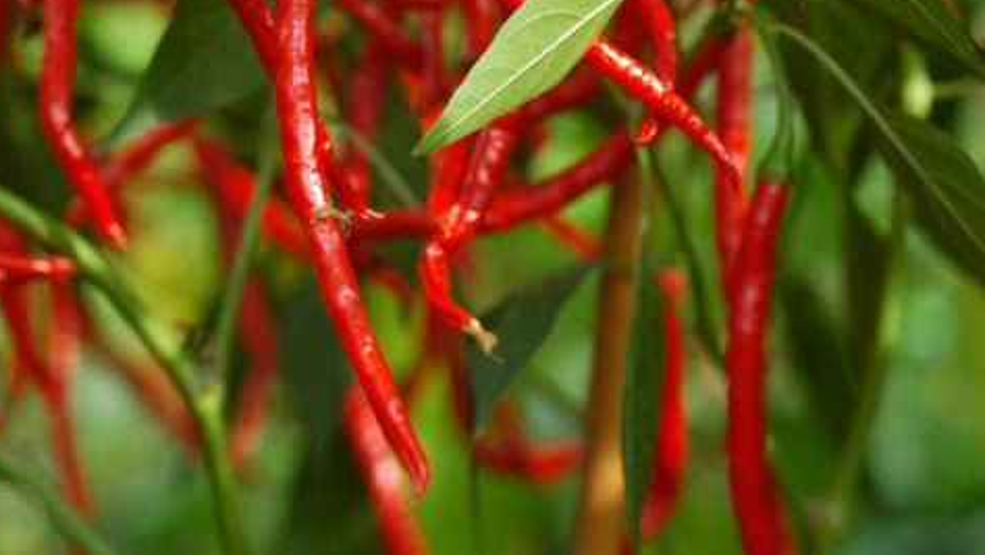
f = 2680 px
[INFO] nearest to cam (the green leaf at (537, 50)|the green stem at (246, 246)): The green leaf.
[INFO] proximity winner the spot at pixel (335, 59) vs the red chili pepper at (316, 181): The red chili pepper at (316, 181).
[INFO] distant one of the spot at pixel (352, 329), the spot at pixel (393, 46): The spot at pixel (393, 46).
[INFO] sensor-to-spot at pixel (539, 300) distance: 63.0 cm.
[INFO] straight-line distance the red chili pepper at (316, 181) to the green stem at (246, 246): 14.3 cm.
